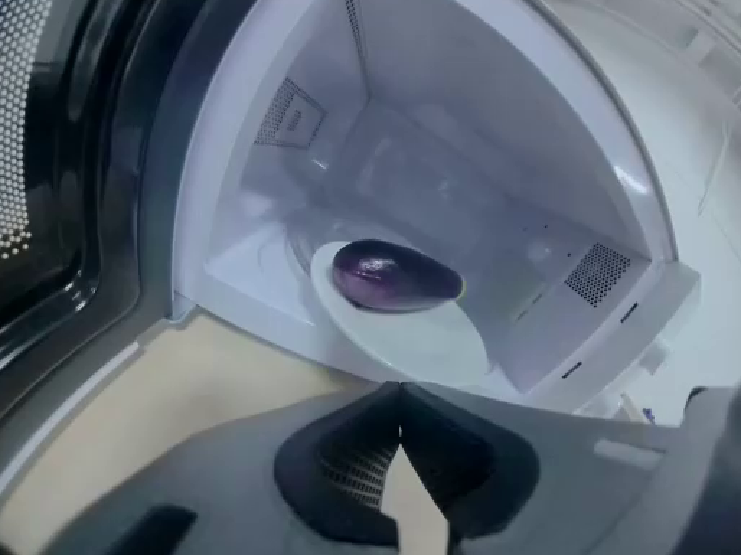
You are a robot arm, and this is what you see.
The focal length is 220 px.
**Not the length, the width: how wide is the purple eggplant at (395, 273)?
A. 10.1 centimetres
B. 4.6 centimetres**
B

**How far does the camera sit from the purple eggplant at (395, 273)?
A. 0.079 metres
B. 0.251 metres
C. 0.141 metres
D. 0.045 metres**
C

